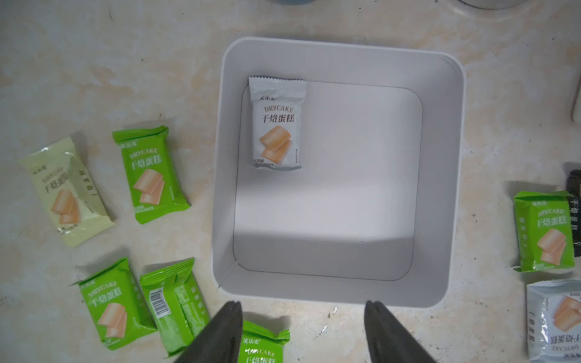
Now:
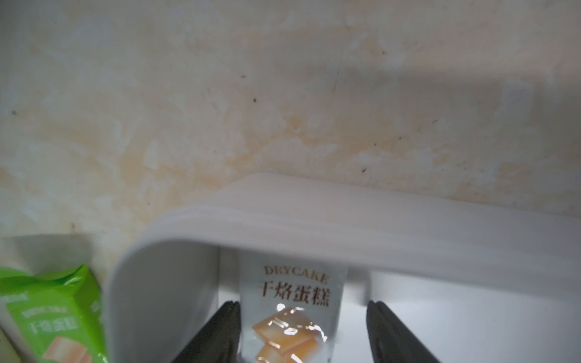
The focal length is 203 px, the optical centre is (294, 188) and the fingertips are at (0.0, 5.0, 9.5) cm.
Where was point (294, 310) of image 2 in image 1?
[279, 127]
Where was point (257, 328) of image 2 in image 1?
[261, 139]
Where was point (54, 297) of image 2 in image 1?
[152, 141]
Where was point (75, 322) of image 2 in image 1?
[160, 158]
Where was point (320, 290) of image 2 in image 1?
[289, 115]
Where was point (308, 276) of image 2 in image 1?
[284, 109]
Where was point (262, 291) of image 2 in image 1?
[263, 120]
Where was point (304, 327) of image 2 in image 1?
[284, 134]
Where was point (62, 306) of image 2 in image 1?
[155, 148]
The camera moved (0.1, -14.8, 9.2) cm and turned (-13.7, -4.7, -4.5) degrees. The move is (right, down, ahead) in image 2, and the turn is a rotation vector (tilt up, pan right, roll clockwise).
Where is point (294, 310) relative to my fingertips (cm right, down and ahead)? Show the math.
Same point in image 1: (279, 127)
Lens distortion: small
Corrected for the turn = (279, 127) rotated by (13.7, 4.7, 4.5) degrees = (302, 69)
Parallax in y = 69 - 310 = -241 px
Pixels from centre = 69 - 188 = -119 px
Depth = (focal length * move down - pixels from centre * move ahead) / parallax = (203 * (-14.8) - (-119) * 9.2) / (-241) = (-3004.4 - (-1094.8)) / (-241) = -1909.6 / (-241) = 7.9 cm
Right of the camera ~ 0.0 cm
Down from the camera ~ 4.5 cm
Offset = (right, down, depth) - fingertips = (0.0, 4.5, 7.9) - (0.0, 5.0, 9.5) = (0.0, -0.5, -1.6) cm
Between the fingers? maybe
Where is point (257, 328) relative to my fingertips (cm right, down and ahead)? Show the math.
Same point in image 1: (261, 139)
Lens distortion: small, but non-square pixels can throw off triangulation
Estimated depth ~ 8.2 cm
Right of the camera ~ -1.5 cm
Down from the camera ~ 5.3 cm
Offset = (right, down, depth) - fingertips = (-1.5, 5.3, 8.2) - (0.0, 5.0, 9.5) = (-1.5, 0.3, -1.3) cm
Between the fingers? yes
